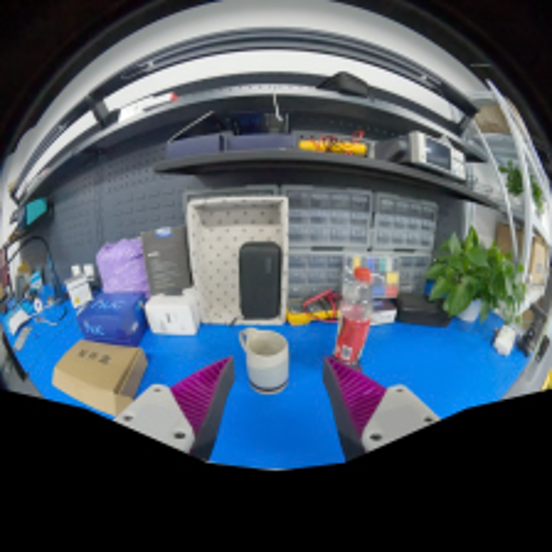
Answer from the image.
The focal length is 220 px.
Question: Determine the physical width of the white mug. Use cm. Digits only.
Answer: 6.8

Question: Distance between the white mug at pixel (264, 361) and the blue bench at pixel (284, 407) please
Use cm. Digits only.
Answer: 10.6

